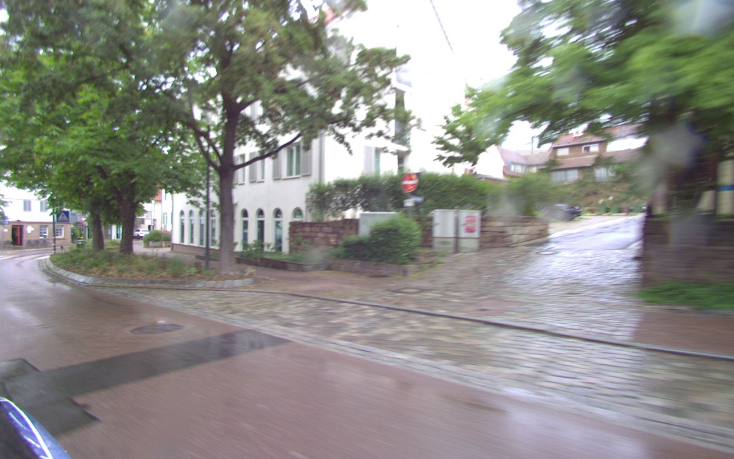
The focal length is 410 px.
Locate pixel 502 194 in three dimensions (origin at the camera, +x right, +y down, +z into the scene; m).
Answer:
(5.39, -1.35, 16.36)

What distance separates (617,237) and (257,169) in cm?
1697

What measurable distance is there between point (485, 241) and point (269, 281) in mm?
8326

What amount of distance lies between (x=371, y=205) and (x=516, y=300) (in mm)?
8612

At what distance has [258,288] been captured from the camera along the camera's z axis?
10.4m

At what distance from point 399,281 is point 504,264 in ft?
12.2

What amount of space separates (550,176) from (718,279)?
44916mm

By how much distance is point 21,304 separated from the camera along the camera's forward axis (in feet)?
27.1

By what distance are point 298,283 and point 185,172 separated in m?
7.81

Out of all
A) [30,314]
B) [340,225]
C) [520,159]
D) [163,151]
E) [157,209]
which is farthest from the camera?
[520,159]

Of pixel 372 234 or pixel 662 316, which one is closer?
pixel 662 316

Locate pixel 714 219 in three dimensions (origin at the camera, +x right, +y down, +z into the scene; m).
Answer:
(6.46, -0.17, 7.69)

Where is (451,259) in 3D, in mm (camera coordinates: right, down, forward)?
(2909, 995, 14058)

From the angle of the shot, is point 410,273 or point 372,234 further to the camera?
point 372,234

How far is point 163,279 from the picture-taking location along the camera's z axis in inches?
461

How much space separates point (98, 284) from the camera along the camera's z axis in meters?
12.1

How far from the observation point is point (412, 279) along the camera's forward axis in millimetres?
11644

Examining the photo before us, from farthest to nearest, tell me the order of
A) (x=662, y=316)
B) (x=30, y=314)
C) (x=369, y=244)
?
(x=369, y=244) → (x=30, y=314) → (x=662, y=316)

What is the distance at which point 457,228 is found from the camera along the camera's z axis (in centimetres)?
1495

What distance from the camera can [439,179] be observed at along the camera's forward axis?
15.4 metres

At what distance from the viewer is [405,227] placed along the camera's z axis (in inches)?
497

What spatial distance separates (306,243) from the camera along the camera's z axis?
51.0ft
